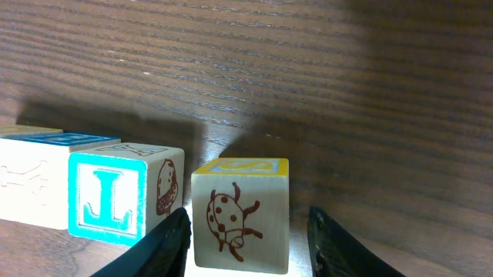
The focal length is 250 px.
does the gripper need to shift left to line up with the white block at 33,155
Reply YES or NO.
YES

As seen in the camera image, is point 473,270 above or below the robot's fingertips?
below

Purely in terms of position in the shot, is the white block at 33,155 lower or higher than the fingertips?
higher

